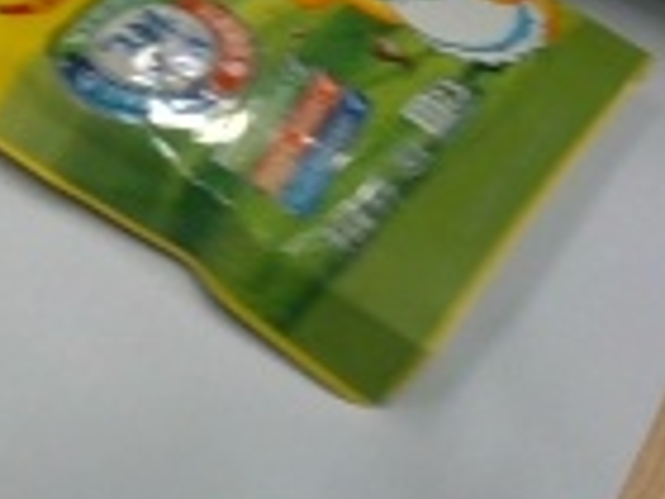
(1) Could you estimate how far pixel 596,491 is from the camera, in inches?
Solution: It's roughly 7.3 inches from the lens.
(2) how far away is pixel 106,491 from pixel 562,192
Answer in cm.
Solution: Around 12.7 centimetres, point to point.
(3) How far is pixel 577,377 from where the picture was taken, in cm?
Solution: It's 20.3 centimetres away.
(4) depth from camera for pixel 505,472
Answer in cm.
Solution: 18.4 centimetres or so.
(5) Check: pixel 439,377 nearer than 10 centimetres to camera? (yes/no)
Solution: no
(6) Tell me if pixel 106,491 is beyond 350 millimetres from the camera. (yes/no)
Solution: no
